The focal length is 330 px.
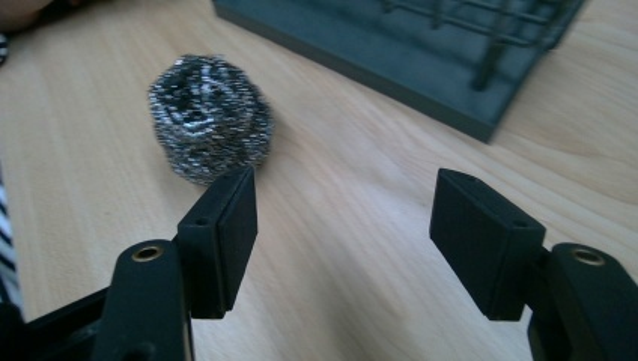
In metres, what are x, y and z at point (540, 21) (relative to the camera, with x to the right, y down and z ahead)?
(0.114, -0.081, 0.166)

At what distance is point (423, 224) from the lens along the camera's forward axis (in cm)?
15.2

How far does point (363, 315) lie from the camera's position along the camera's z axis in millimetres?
134

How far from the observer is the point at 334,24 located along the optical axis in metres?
0.210

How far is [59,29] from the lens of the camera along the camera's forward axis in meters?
0.279

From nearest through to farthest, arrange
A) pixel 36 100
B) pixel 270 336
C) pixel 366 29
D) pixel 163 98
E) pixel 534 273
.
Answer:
1. pixel 534 273
2. pixel 270 336
3. pixel 163 98
4. pixel 366 29
5. pixel 36 100

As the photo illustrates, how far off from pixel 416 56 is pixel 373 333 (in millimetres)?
147

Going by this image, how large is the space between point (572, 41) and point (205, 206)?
252mm

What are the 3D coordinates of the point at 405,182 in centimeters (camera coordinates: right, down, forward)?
(4.4, 0.1, 16.5)

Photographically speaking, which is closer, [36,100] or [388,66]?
[388,66]

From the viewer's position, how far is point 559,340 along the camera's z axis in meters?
0.061

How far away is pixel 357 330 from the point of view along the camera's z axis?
132 mm

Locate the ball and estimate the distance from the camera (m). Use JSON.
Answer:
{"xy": [209, 118], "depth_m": 0.151}

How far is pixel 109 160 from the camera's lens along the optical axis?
0.195 meters

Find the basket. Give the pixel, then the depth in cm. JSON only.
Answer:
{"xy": [420, 41], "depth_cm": 18.8}

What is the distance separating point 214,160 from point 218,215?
3.64 inches

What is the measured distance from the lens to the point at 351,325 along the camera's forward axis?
0.133m

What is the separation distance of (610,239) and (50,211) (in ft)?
0.913
